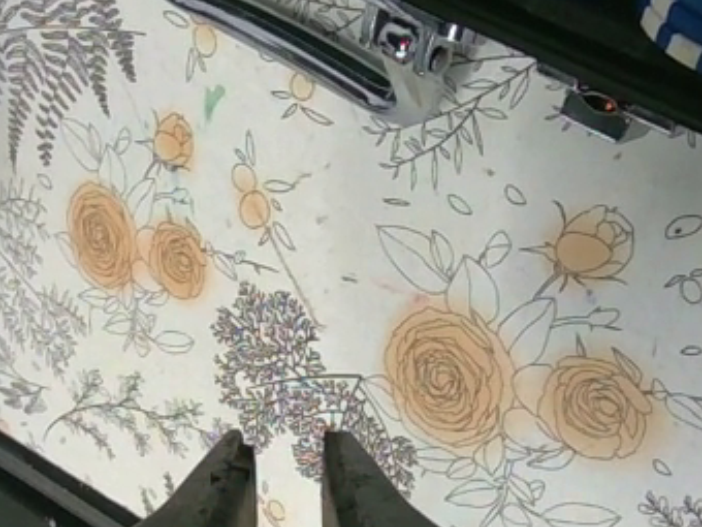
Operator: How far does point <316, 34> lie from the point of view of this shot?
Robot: 0.239 meters
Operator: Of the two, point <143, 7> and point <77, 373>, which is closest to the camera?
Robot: point <143, 7>
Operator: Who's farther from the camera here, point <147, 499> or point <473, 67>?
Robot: point <147, 499>
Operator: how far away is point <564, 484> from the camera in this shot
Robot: 0.226 meters
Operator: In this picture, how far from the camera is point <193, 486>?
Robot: 0.113 meters
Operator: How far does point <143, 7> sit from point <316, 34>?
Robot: 0.074 meters
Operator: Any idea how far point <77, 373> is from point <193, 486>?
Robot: 0.257 meters
